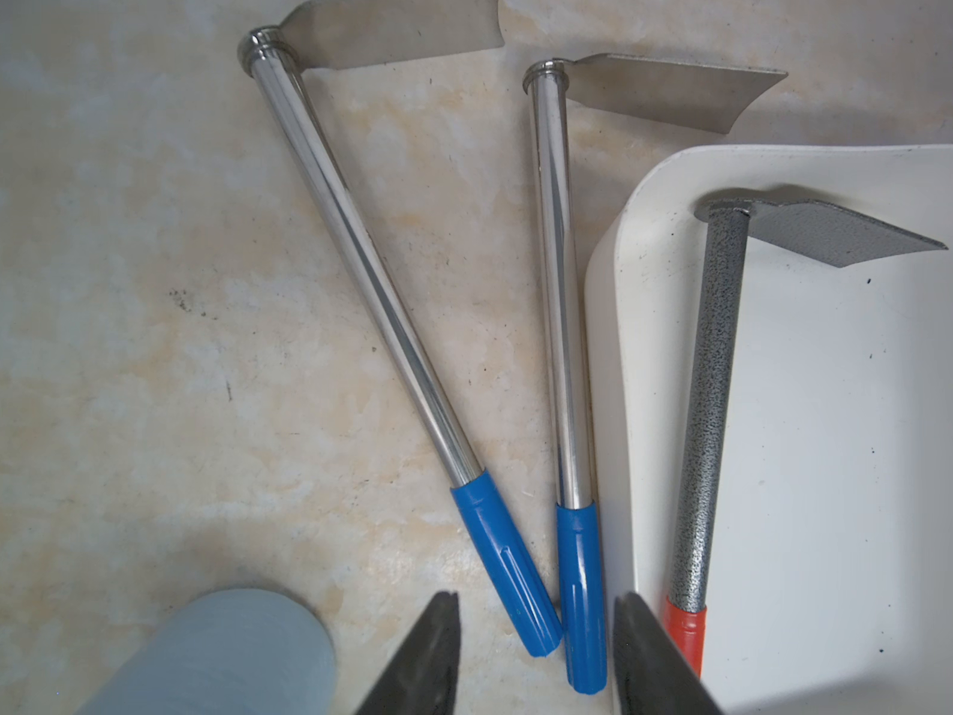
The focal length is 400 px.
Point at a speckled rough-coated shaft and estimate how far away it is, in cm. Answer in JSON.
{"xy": [729, 218], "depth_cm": 22.0}
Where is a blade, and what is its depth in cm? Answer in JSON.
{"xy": [341, 31], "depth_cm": 20.7}
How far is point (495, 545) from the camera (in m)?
0.233
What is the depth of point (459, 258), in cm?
24.6
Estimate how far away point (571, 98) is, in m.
0.248
